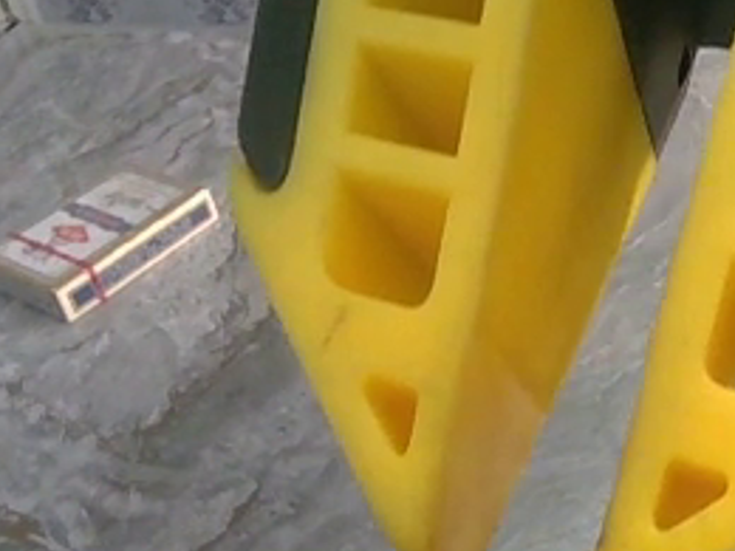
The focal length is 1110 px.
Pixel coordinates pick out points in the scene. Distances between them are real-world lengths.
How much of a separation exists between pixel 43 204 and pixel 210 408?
0.20 m

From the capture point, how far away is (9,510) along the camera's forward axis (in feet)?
1.35

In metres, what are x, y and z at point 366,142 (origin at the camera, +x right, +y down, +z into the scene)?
(0.000, -0.011, 0.095)

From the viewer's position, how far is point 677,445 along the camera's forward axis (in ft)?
0.27

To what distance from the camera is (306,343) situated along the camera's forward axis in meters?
0.10

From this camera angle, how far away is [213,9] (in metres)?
0.84

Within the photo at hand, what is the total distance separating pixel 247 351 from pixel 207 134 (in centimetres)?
19.6

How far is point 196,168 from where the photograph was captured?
23.27 inches

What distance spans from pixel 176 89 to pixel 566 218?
589mm

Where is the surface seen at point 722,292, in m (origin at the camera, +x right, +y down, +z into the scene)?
(0.027, 0.001, 0.081)

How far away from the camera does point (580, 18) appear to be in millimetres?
100

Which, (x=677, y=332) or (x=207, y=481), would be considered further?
(x=207, y=481)

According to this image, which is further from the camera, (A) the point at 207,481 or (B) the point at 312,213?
(A) the point at 207,481

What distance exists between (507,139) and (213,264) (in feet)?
1.42

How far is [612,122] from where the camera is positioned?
0.382 ft

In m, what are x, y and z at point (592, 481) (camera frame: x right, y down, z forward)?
(0.075, 0.069, 0.364)

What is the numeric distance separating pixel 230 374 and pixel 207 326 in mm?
37

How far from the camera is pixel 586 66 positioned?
0.343ft

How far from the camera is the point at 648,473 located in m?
0.08

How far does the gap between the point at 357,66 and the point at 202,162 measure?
50.5 cm
